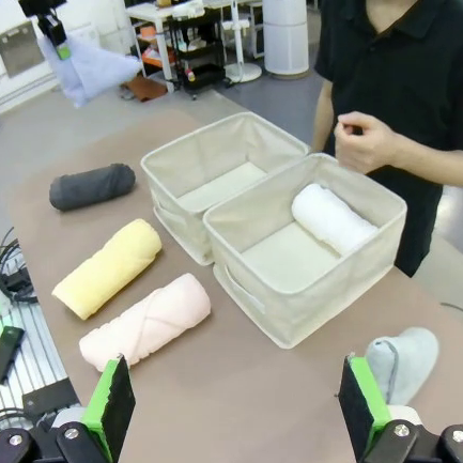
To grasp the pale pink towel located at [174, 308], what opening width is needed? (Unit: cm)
8.0
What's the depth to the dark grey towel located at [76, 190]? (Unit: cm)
84.9
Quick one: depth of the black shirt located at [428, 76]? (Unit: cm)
54.0
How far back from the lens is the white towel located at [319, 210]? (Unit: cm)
69.7
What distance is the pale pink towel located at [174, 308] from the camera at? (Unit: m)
0.602
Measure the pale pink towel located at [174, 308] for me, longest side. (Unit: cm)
21.3
